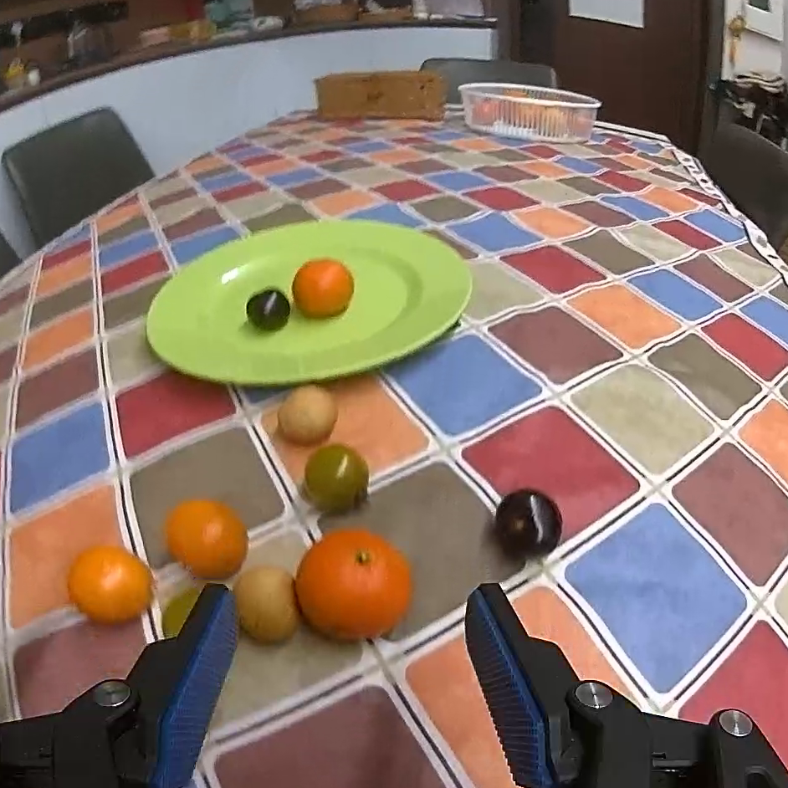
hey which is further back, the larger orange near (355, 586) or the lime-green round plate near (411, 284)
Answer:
The lime-green round plate
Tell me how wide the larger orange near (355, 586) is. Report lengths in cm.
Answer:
Approximately 3.9 centimeters
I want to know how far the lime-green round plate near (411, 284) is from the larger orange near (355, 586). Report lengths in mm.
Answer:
Approximately 238 millimeters
